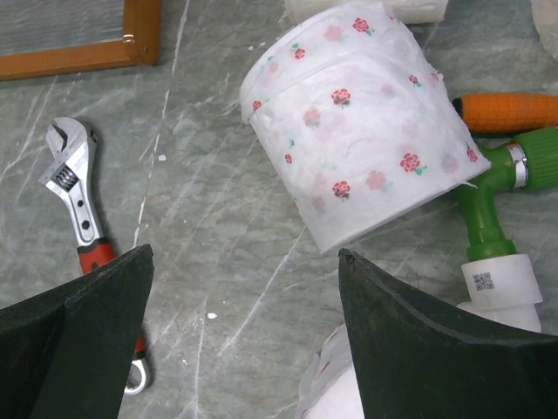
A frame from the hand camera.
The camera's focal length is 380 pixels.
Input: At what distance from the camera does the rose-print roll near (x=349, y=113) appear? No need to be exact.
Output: 19 cm
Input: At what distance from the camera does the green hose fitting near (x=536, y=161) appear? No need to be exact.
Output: 23 cm
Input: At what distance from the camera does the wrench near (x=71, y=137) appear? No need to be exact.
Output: 34 cm
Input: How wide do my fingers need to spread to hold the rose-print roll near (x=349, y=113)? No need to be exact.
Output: 10 cm
